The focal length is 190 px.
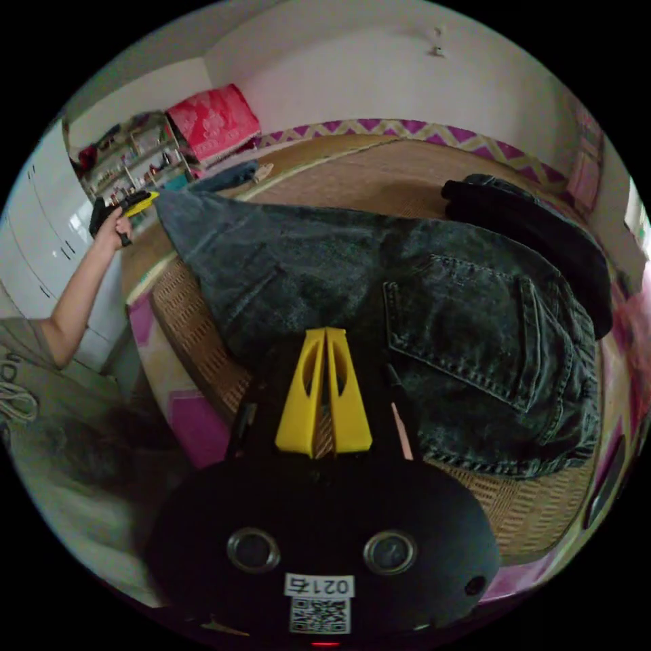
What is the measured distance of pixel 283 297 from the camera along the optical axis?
0.786 ft

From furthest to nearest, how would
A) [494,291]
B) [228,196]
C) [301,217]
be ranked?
[228,196] > [301,217] > [494,291]

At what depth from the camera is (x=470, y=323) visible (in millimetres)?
157

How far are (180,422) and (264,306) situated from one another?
194 millimetres

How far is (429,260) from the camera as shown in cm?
22.2

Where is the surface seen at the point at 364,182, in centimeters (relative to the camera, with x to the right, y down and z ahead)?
(10.8, -42.9, 46.4)

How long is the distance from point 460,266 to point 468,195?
8.69 inches

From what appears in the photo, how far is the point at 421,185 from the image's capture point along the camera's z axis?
427mm

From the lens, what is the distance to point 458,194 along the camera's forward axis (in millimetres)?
278

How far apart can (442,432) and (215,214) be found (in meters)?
0.698

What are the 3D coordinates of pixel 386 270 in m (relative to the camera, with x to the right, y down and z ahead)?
(0.077, -0.077, 0.238)

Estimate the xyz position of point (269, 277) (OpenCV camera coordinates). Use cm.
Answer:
(-8.5, -7.5, 26.7)

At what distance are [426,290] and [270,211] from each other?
16.12 inches

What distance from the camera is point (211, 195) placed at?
534 millimetres

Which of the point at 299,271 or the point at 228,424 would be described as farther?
the point at 299,271

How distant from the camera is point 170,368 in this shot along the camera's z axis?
233mm

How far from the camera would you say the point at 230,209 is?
0.462 meters

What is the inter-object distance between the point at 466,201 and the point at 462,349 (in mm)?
331

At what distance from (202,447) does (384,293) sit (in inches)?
11.16

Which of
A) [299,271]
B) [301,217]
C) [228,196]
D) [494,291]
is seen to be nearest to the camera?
[494,291]

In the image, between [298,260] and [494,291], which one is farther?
[298,260]

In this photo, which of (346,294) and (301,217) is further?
(301,217)

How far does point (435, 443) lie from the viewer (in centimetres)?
13.3
